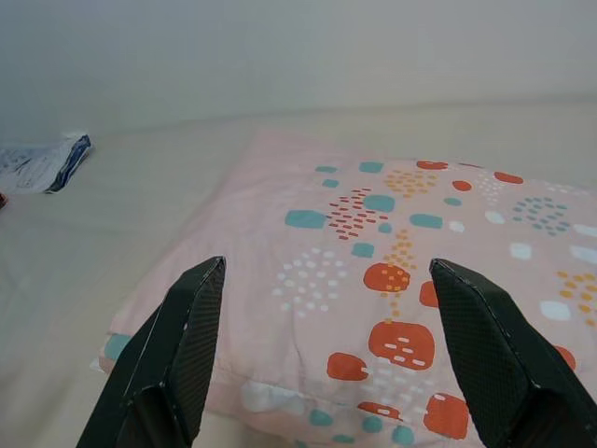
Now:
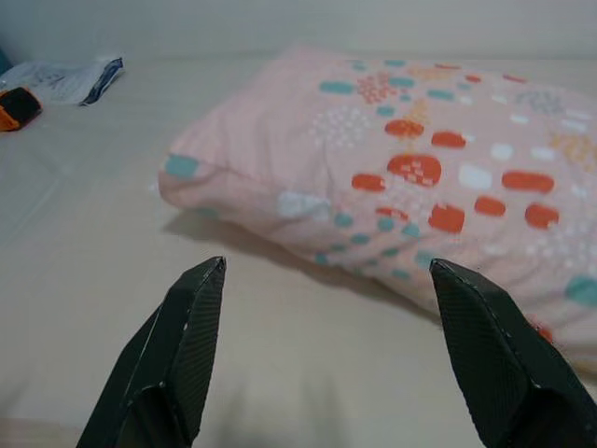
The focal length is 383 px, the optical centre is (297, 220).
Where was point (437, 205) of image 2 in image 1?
[433, 397]
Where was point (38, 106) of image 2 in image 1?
[2, 198]
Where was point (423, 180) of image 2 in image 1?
[414, 360]
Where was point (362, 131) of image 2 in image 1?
[337, 284]
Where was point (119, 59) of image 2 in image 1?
[86, 136]
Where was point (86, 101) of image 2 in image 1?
[52, 188]
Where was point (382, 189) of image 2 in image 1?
[364, 376]
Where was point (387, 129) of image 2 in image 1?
[366, 279]
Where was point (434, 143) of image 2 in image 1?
[423, 300]
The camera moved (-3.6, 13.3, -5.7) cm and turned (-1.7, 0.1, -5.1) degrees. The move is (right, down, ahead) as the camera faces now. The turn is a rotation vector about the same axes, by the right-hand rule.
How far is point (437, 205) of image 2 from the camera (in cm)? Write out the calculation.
Match in image 1: (433, 397)
Lens distortion: small
With the camera's turn undone = (433, 397) rotated by (1.7, -0.1, 5.1) degrees = (415, 394)
Shift in y = 394 − 205 = 189 px
Pixels from centre = 394 − 220 = 174 px
Depth = (focal length × move down − pixels from centre × move ahead) / shift = (383 × 13.3 − 174 × (-5.7)) / 189 = (5093.9 − (-991.8)) / 189 = 6085.7 / 189 = 32.2 cm
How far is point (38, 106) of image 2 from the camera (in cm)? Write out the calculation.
Match in image 1: (2, 198)
Lens distortion: small
With the camera's turn undone = (2, 198) rotated by (1.7, -0.1, 5.1) degrees = (4, 160)
Shift in y = 160 − 106 = 54 px
Pixels from centre = 160 − 220 = -60 px
Depth = (focal length × move down − pixels from centre × move ahead) / shift = (383 × 13.3 − (-60) × (-5.7)) / 54 = (5093.9 − 342) / 54 = 4751.9 / 54 = 88.0 cm
